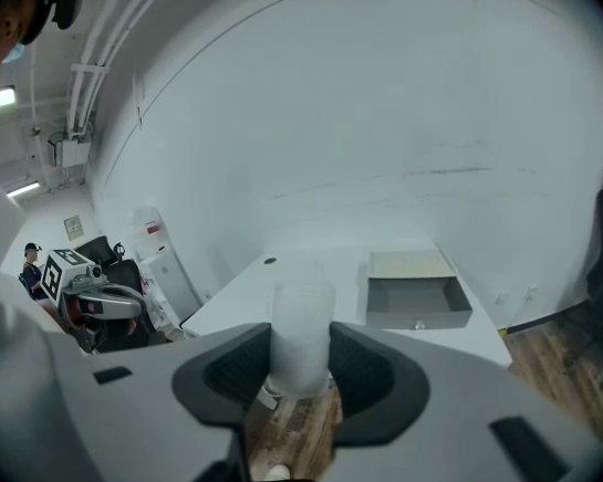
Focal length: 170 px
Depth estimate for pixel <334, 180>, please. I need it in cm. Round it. 66 cm.
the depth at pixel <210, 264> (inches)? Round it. 45 in.
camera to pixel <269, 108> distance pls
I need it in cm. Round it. 62 cm.
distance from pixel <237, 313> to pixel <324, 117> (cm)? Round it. 79 cm.
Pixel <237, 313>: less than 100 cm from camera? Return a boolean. True
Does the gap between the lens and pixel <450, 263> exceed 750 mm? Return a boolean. False
